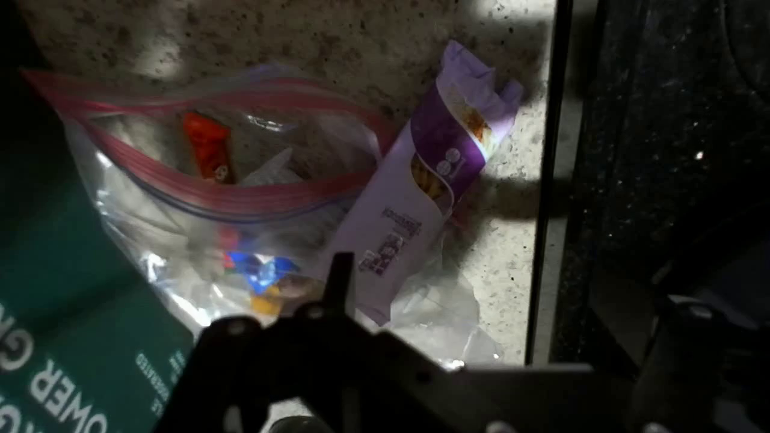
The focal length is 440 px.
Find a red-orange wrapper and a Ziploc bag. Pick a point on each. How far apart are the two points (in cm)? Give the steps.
Red-orange wrapper: at (207, 145), depth ≈ 27.0 cm
Ziploc bag: at (222, 201), depth ≈ 28.7 cm
Offset in the image plane ≈ 3.4 cm
Depth offset = 28.7 - 27.0 = 1.7 cm
Total distance = sqrt(offset in the image plane^2 + depth offset^2) = sqrt(3.4^2 + 1.7^2) = 3.8 cm
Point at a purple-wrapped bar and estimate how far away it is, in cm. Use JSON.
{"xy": [402, 210], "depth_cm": 23.8}
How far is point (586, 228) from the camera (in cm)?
25.0
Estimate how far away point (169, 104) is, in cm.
26.1
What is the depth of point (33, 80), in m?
0.240
